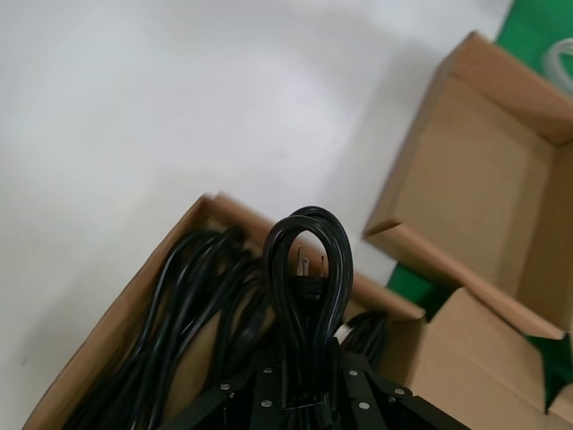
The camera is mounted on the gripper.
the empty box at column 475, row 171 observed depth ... 374mm
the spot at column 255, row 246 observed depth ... 283mm
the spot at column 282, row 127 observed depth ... 337mm
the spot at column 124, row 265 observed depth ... 273mm
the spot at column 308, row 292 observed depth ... 142mm
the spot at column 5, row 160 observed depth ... 275mm
